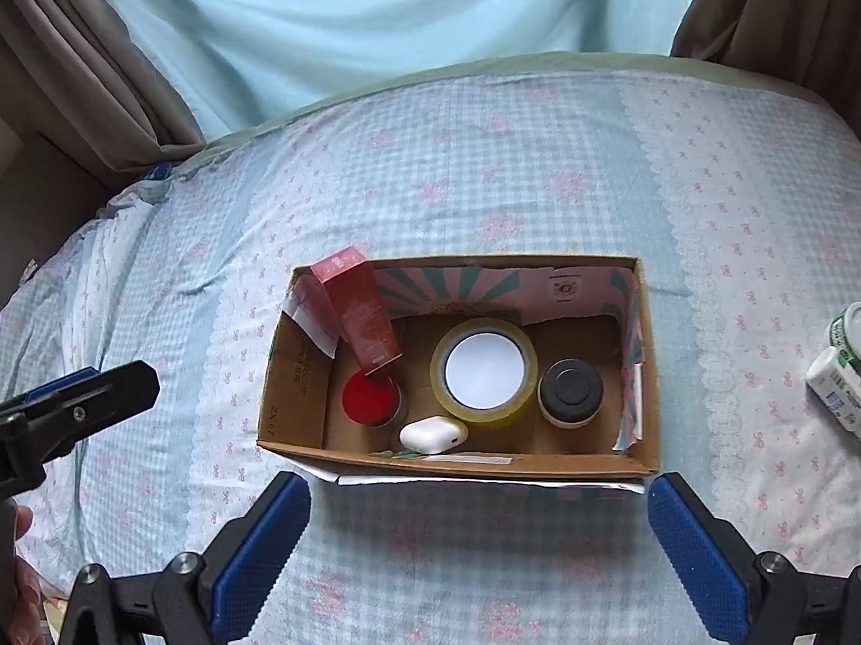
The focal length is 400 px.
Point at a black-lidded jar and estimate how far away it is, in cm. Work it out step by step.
Pixel: (569, 391)
Edge pixels: (570, 359), (570, 429)
Span in the image = 429 - 359 = 70 px
True span ≈ 5.7 cm
Depth = focal length * true span / span in the image = 400 * 5.7 / 70 = 32.6 cm
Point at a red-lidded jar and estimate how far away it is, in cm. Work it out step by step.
Pixel: (370, 398)
Edge pixels: (367, 426), (373, 376)
Span in the image = sqrt((373 - 367)^2 + (426 - 376)^2) = 50 px
True span ≈ 4.5 cm
Depth = focal length * true span / span in the image = 400 * 4.5 / 50 = 36.0 cm
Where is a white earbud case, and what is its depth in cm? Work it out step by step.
Pixel: (434, 433)
Edge pixels: (401, 445), (466, 426)
Span in the image = sqrt((466 - 401)^2 + (445 - 426)^2) = 68 px
True span ≈ 5.8 cm
Depth = focal length * true span / span in the image = 400 * 5.8 / 68 = 34.1 cm
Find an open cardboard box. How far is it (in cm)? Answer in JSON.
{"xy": [648, 366], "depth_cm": 26.1}
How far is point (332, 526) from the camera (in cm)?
35.9
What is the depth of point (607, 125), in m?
0.455
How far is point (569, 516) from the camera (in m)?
0.326
